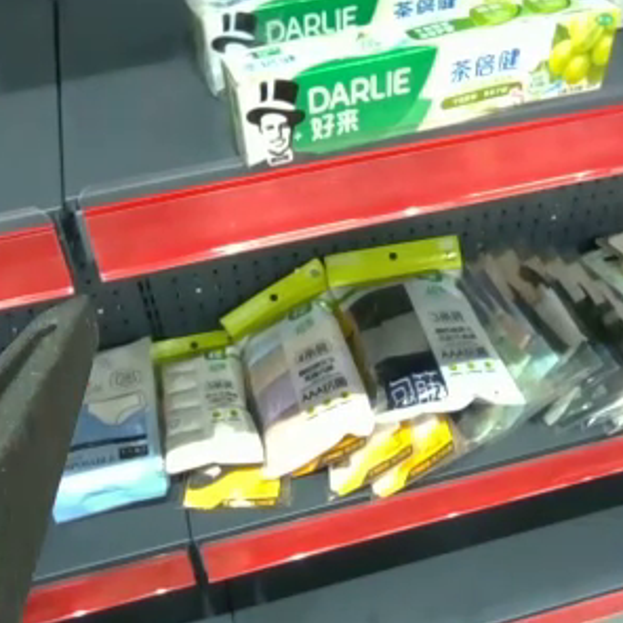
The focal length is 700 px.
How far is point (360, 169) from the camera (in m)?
0.390
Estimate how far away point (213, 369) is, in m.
0.778
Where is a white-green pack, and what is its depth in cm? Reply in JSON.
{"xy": [331, 93], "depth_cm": 36.4}
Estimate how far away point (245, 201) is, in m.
0.383
